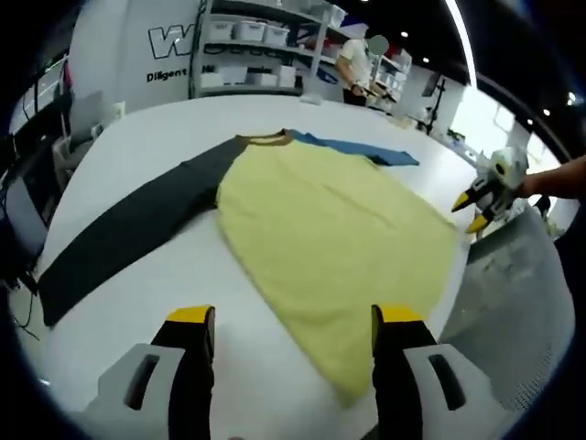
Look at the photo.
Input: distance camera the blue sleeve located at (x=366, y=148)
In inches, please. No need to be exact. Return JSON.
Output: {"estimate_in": 20}
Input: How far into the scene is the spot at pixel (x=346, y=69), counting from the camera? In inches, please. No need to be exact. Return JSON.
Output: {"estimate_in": 48}
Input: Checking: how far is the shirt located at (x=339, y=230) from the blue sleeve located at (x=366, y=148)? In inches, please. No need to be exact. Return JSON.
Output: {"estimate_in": 15}
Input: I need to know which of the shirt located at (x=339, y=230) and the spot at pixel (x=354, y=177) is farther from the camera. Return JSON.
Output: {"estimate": "spot at pixel (x=354, y=177)"}
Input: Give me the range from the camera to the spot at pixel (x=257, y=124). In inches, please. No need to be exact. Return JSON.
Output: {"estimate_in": 19}
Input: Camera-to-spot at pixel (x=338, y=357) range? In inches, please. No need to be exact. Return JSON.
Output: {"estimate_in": 5}
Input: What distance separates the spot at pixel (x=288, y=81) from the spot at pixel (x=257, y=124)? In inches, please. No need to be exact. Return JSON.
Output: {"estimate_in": 86}
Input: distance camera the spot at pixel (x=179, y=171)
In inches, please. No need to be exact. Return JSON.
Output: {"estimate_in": 10}
